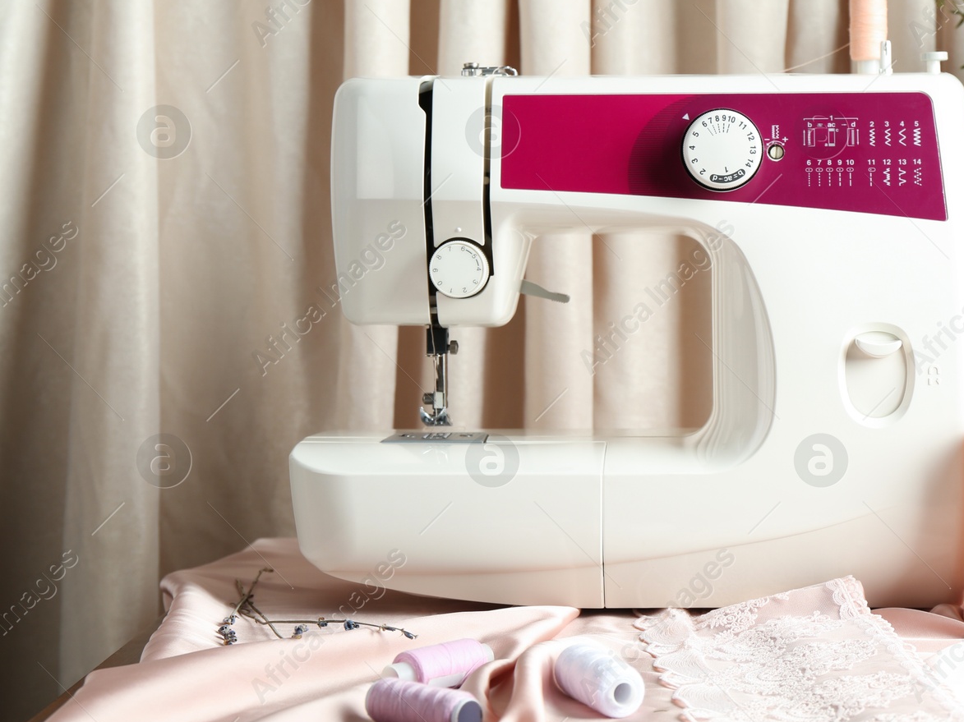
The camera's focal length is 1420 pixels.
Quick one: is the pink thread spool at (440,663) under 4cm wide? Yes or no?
Yes.
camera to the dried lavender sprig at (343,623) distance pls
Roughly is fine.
83cm.
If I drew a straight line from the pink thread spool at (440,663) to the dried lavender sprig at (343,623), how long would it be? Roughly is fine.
13cm.
